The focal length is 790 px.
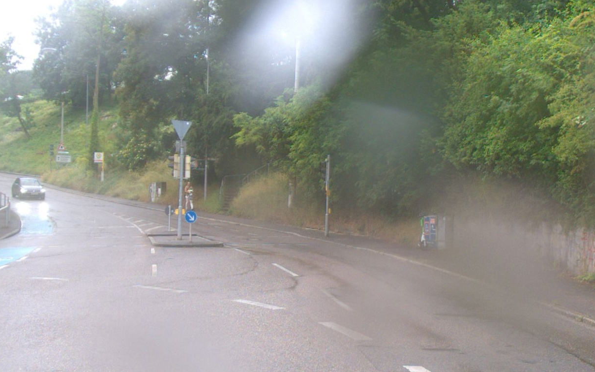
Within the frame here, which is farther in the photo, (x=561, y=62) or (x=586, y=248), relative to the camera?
(x=561, y=62)

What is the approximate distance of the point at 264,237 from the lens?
33562 millimetres

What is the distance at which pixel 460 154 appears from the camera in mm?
22219

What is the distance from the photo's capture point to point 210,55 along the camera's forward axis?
172 feet

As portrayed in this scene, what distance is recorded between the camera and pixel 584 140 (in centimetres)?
1642

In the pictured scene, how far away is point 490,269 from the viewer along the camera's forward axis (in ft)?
63.8

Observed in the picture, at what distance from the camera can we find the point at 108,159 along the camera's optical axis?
7576cm

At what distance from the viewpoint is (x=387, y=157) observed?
30.4m

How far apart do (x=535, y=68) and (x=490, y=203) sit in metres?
5.57

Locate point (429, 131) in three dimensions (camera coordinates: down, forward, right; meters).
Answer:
(-1.55, 23.67, 3.92)

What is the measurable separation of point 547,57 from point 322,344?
1138 cm

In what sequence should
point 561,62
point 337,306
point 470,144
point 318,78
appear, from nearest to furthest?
point 337,306 < point 561,62 < point 470,144 < point 318,78

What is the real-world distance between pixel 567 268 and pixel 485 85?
190 inches

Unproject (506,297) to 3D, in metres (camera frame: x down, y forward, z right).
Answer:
(2.00, 14.79, 3.94)

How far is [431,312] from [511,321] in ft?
4.37

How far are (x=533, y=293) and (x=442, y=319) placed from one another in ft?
11.7

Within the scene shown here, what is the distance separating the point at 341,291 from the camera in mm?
15646

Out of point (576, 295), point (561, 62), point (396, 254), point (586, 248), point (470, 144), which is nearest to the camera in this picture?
point (576, 295)

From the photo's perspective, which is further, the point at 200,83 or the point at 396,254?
the point at 200,83

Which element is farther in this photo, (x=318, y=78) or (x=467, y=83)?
(x=318, y=78)

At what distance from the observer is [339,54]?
35726 millimetres

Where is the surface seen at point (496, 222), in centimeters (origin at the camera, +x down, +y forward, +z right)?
(101, 2311, 584)

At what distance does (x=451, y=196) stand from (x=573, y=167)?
8.43 metres
